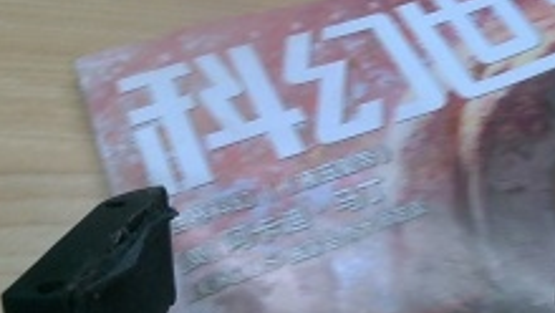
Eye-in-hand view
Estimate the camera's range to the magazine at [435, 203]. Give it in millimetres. About 143mm.
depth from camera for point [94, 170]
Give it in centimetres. I'd say 14.7cm.
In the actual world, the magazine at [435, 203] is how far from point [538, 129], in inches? 1.7in
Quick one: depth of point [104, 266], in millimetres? 74mm or so.
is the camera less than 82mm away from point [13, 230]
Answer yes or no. No
